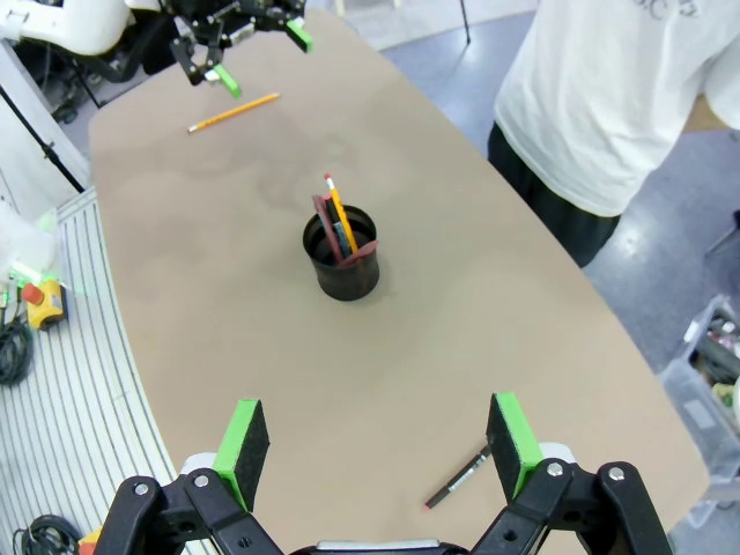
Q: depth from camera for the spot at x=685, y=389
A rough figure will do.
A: 119 cm
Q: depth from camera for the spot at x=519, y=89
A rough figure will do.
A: 67 cm
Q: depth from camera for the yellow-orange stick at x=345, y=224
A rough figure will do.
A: 47 cm
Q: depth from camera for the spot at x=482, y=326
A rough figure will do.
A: 51 cm
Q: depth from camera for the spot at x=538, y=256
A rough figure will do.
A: 55 cm
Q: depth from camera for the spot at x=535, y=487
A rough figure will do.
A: 9 cm
